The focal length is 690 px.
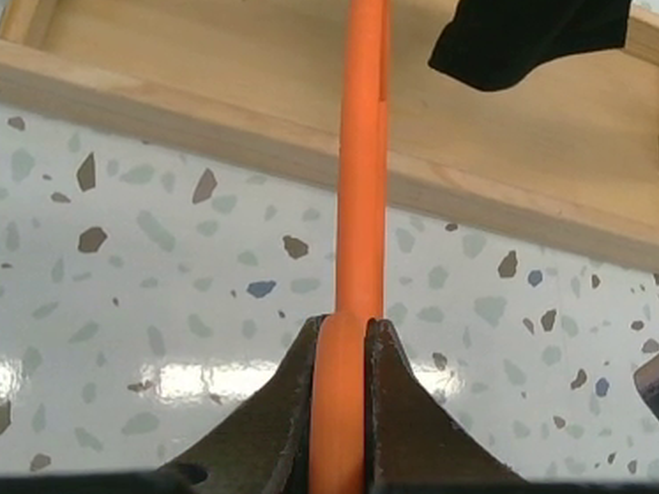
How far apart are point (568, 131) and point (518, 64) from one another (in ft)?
0.77

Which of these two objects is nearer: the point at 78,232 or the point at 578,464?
the point at 78,232

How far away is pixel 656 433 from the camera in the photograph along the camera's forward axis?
0.54m

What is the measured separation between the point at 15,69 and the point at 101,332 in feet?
0.53

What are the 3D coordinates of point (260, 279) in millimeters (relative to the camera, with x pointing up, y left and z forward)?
(-22, 45, 471)

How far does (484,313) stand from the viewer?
0.52 meters

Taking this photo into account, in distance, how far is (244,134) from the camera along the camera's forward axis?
449 millimetres

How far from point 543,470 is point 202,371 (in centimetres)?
25.4

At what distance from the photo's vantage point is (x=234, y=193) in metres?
0.48

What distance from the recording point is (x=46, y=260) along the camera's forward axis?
433 millimetres

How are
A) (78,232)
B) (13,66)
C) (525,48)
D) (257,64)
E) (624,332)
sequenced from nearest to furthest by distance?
(525,48) < (13,66) < (78,232) < (257,64) < (624,332)

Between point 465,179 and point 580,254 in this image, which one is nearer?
point 465,179

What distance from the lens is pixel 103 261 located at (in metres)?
0.44

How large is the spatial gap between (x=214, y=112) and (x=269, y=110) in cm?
7.2

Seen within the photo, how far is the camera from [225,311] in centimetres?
45.7

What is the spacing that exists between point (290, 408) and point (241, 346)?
1.188ft

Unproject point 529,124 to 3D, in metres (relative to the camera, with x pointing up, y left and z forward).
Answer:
(0.106, -0.172, 0.576)

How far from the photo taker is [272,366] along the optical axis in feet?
1.50

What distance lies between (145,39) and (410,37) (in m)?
0.21

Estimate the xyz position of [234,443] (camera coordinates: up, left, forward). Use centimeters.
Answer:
(-2.4, 1.1, 8.6)

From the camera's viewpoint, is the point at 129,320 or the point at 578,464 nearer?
the point at 129,320

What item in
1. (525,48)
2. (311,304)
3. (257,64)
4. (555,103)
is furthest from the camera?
(555,103)

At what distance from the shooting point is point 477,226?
21.00 inches
